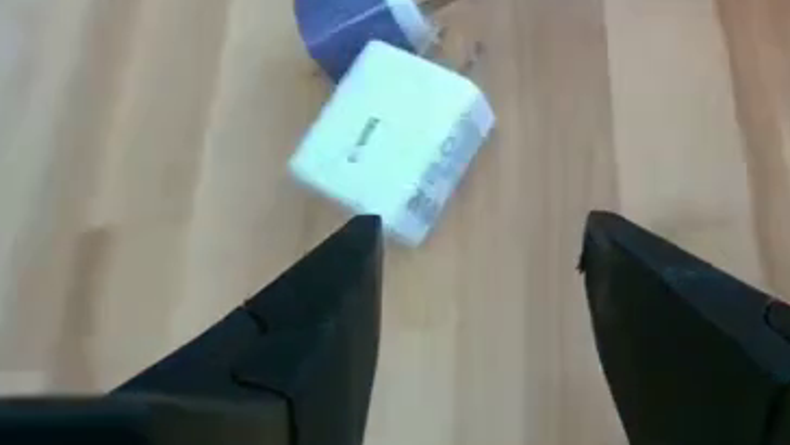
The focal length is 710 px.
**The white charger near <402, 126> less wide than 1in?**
no

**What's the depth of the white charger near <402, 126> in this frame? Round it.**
7in

